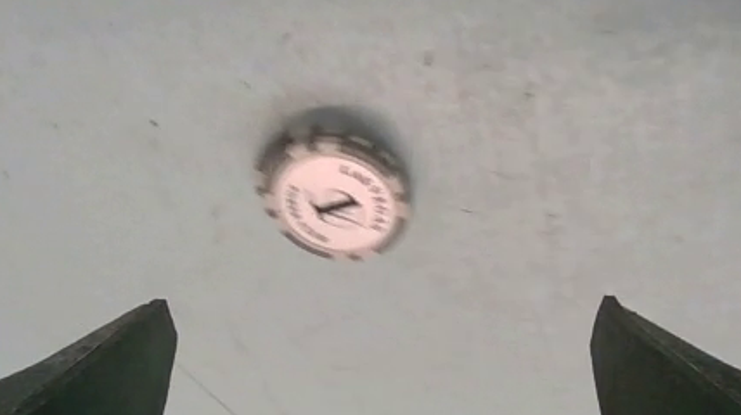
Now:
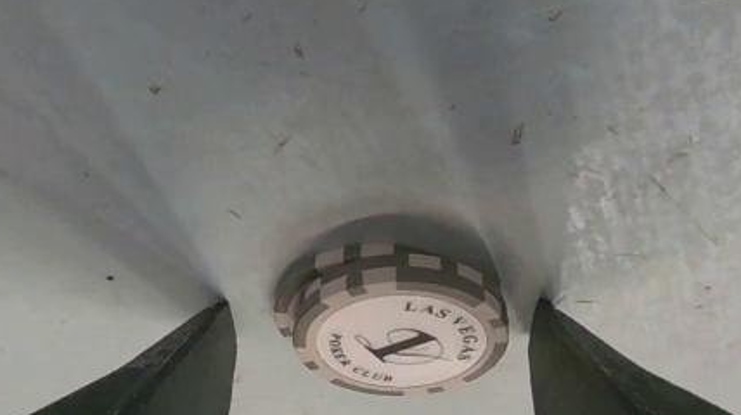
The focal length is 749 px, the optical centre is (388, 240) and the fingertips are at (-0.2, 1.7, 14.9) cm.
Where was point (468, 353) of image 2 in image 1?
[379, 223]
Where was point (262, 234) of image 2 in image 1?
[261, 105]
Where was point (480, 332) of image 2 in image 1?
[388, 204]
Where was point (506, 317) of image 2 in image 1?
[410, 198]
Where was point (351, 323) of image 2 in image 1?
[305, 177]
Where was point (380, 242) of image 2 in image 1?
[335, 126]
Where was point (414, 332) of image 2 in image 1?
[345, 195]
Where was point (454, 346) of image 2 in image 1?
[370, 214]
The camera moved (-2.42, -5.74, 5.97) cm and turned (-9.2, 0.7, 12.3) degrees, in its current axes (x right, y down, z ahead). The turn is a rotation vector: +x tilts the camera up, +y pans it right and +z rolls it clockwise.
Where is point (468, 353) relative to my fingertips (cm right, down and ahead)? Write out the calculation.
In image 1: (379, 223)
Lens distortion: small
Corrected for the turn = (379, 223) rotated by (9.2, -0.7, -12.3) degrees = (353, 105)
Parallax in y = 105 - 353 = -248 px
Pixels from centre = 105 - 240 = -135 px
Depth = (focal length * move down - pixels from centre * move ahead) / parallax = (749 * (-5.74) - (-135) * 5.97) / (-248) = (-4299.26 - (-805.95)) / (-248) = -3493.31 / (-248) = 14.1 cm
Right of the camera = (x - centre x) * depth / focal length = (468 - 388) * 14.1 / 749 = 1.5 cm
Down from the camera = (y - centre y) * depth / focal length = (353 - 240) * 14.1 / 749 = 2.1 cm
Offset = (right, down, depth) - fingertips = (1.5, 2.1, 14.1) - (-0.2, 1.7, 14.9) = (1.7, 0.4, -0.8) cm
Is that point where the fingertips would close? yes
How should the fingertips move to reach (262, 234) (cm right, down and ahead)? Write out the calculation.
In image 1: (261, 105)
Lens distortion: small
Corrected for the turn = (261, 105) rotated by (9.2, -0.7, -12.3) degrees = (206, 10)
Parallax in y = 10 - 234 = -224 px
Pixels from centre = 10 - 240 = -230 px
Depth = (focal length * move down - pixels from centre * move ahead) / parallax = (749 * (-5.74) - (-230) * 5.97) / (-224) = (-4299.26 - (-1373.1)) / (-224) = -2926.16 / (-224) = 13.1 cm
Right of the camera = (x - centre x) * depth / focal length = (262 - 388) * 13.1 / 749 = -2.2 cm
Down from the camera = (y - centre y) * depth / focal length = (234 - 240) * 13.1 / 749 = -0.1 cm
Offset = (right, down, depth) - fingertips = (-2.2, -0.1, 13.1) - (-0.2, 1.7, 14.9) = (-2.0, -1.8, -1.8) cm
Is that point where the fingertips would close? no
